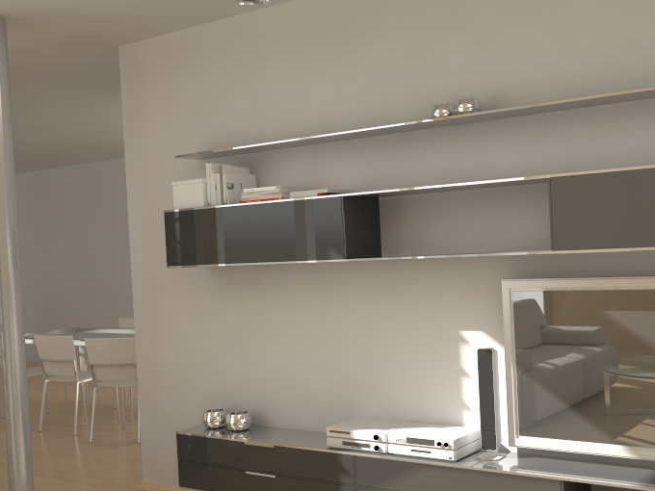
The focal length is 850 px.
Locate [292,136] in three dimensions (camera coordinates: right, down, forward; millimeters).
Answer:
(-182, -570, 4491)

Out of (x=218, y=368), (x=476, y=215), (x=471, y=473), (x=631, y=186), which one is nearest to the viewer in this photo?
(x=631, y=186)

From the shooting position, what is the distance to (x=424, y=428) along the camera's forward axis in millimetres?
3907

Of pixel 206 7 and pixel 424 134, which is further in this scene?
pixel 206 7

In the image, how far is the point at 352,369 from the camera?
430cm

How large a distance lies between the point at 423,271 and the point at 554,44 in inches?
46.5

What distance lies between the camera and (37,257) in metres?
12.3

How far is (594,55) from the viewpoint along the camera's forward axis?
3501 millimetres

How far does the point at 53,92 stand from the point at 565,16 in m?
4.38

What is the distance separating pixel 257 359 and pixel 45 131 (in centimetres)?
490

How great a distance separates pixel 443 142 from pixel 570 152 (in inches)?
24.4

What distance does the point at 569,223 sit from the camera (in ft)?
10.7

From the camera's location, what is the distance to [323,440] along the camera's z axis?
423 centimetres

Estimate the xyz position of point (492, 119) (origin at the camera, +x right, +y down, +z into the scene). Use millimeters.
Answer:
(735, -559, 3782)

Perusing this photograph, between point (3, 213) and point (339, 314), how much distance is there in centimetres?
182

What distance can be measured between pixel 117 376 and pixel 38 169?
6321mm

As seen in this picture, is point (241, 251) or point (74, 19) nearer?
point (241, 251)

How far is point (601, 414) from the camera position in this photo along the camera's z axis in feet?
11.2

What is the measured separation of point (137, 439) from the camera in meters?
6.70

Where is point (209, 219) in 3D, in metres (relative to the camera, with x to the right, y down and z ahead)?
(-0.61, -0.13, 4.45)

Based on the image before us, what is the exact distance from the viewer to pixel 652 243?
3.08 metres

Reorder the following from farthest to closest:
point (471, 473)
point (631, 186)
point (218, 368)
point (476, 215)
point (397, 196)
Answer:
point (218, 368)
point (397, 196)
point (476, 215)
point (471, 473)
point (631, 186)

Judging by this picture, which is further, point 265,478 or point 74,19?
point 74,19
